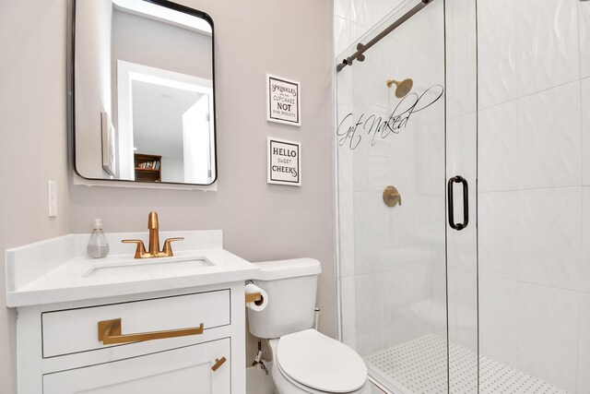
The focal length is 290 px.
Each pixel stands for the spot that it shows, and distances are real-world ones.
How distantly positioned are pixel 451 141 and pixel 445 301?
2.00ft

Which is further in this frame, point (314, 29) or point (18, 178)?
point (314, 29)

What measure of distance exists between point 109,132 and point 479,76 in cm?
196

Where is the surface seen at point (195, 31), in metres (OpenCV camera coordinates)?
(-0.46, -0.77, 1.33)

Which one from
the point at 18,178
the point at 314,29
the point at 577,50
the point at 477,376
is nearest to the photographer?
the point at 18,178

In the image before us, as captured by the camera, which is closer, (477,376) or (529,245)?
(477,376)

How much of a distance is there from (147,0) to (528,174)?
1990 mm

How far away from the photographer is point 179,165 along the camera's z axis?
4.22ft

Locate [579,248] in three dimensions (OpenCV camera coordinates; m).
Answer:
(1.26, 0.23, 1.27)

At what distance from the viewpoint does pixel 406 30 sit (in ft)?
4.20

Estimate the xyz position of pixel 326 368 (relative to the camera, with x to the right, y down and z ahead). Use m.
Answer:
(0.12, 0.62, 1.04)

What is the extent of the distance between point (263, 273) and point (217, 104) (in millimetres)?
835

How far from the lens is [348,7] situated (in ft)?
5.77

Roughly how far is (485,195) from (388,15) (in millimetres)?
1113

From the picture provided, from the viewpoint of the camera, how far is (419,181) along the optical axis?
1230mm

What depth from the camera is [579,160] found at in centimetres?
127

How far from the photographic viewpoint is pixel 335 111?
1752 millimetres

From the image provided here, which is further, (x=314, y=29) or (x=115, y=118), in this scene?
(x=314, y=29)

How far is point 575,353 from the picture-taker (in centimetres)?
128

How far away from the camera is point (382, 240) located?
4.83 ft

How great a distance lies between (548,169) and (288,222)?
4.29 ft

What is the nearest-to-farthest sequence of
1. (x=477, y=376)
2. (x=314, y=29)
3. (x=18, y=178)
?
(x=18, y=178) < (x=477, y=376) < (x=314, y=29)

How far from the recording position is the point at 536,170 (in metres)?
1.43
